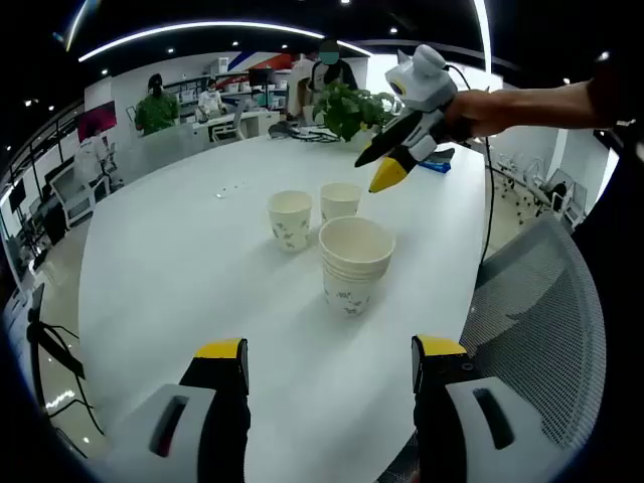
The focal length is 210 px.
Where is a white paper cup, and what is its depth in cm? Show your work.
Pixel: (294, 235)
Opposite edges: (289, 191), (289, 251)
Apparent size = 251 − 191 = 60 px
Actual size ≈ 9.6 cm
Depth = focal length × actual size / apparent size = 210 × 9.6 / 60 = 33.6 cm
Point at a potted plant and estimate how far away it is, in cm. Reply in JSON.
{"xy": [354, 115], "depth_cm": 73.0}
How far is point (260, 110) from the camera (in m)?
2.61
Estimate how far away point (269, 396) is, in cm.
17.2
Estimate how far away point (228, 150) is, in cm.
87.9
